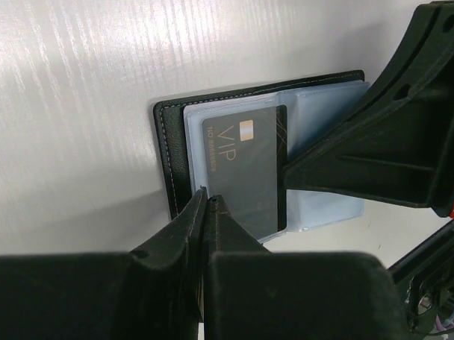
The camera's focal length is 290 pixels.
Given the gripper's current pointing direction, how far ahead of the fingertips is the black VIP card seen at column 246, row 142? 1.3 inches.
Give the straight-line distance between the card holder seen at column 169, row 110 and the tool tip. 2.0 inches.
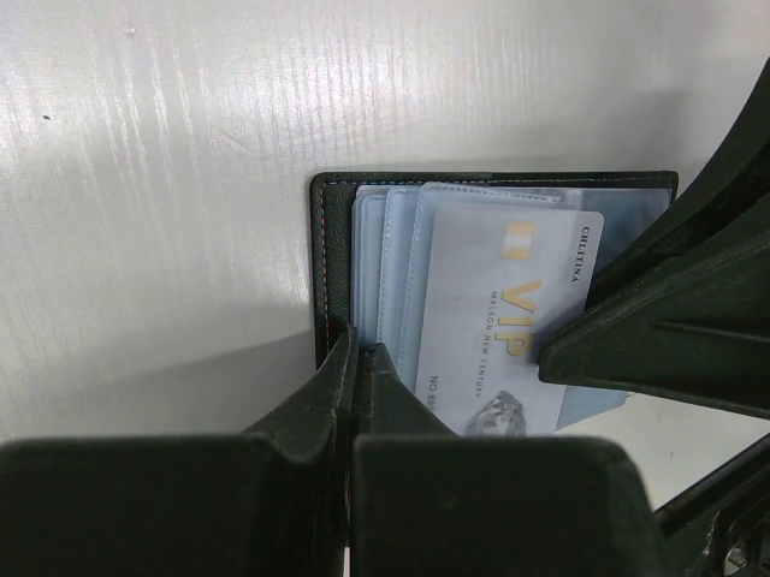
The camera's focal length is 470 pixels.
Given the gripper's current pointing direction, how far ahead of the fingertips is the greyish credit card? 0.8 inches.
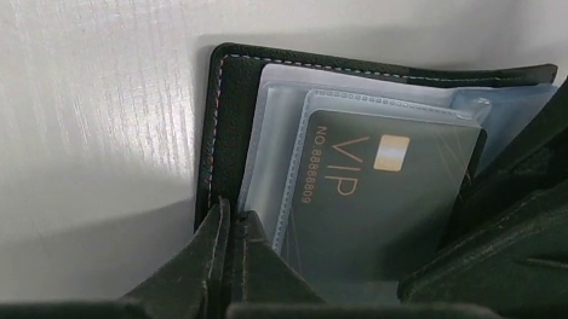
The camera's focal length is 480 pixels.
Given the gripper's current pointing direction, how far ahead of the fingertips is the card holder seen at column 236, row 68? 1.0 inches.
